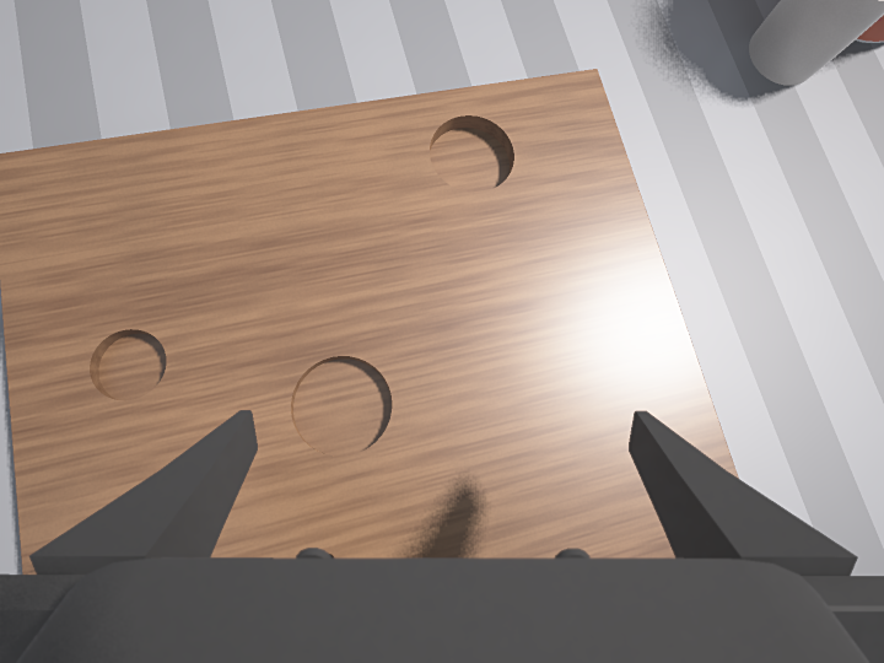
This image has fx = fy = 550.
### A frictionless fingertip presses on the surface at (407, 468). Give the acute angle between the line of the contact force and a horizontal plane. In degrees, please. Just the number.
90

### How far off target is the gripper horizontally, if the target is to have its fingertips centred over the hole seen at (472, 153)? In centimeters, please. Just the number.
10

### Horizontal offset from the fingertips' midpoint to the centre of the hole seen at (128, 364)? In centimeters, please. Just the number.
9

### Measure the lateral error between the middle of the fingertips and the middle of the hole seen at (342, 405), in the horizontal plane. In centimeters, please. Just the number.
3

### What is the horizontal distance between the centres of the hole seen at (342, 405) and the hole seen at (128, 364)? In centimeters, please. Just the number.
6

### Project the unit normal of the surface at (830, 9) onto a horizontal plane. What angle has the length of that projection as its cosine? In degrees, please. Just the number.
0

